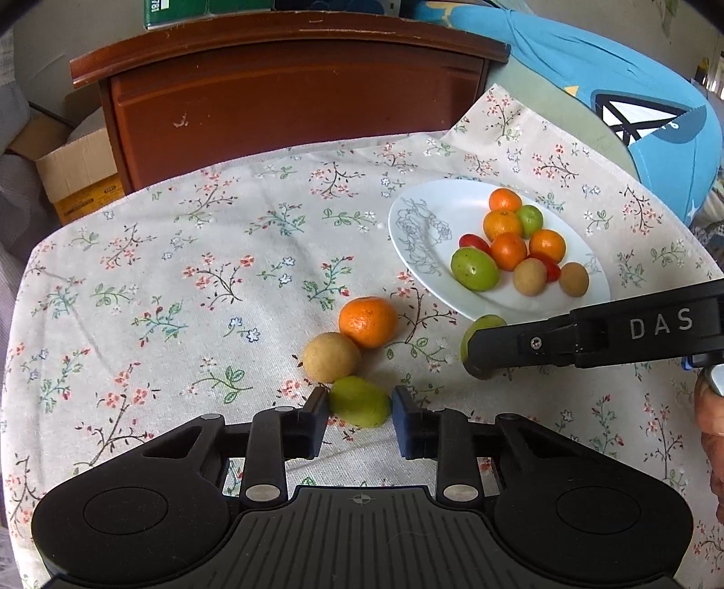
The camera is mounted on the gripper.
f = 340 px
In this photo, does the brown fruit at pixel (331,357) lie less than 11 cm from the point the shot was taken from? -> no
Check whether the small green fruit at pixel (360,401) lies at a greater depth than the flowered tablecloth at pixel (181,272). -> no
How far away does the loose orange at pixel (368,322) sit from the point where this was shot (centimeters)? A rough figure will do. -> roughly 18 cm
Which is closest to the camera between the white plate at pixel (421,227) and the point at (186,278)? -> the point at (186,278)
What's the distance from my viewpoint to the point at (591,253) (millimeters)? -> roughly 270 mm
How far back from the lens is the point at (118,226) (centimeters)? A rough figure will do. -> roughly 25 cm
